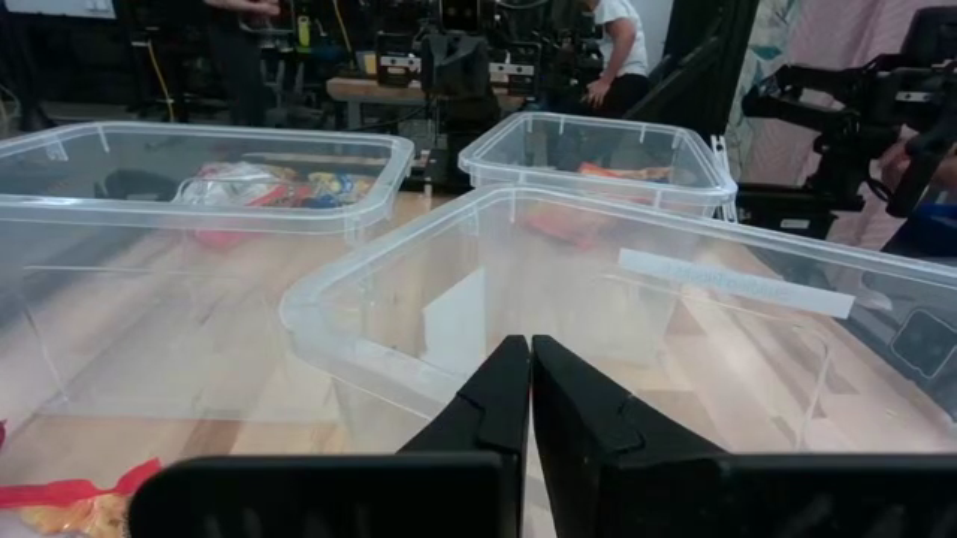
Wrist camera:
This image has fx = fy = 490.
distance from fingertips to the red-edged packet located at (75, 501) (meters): 0.266
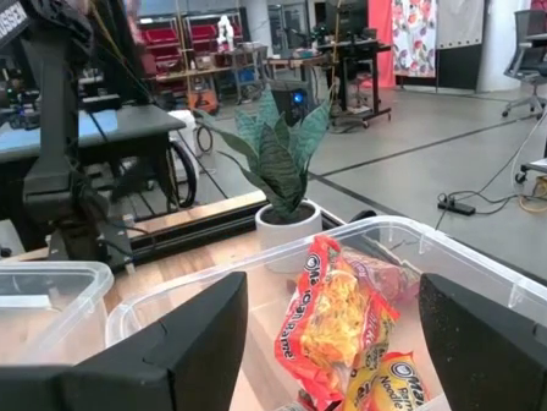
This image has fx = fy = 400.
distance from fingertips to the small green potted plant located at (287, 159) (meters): 0.400
